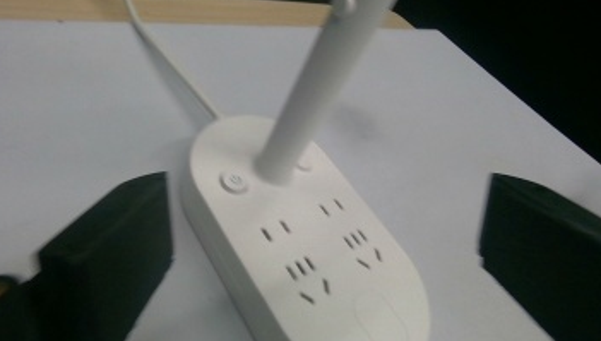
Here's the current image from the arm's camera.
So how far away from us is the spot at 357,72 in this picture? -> 42.5 centimeters
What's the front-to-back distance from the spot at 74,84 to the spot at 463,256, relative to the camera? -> 4.8 centimeters
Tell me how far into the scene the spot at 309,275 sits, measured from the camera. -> 19.0 centimeters
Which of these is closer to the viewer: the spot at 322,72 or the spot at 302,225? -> The spot at 322,72
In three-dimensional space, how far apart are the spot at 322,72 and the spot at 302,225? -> 8.5 centimeters
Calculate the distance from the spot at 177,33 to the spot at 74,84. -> 11.5 centimeters
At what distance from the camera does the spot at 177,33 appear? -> 33.2 centimeters
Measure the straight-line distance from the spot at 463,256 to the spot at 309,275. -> 16.3 centimeters
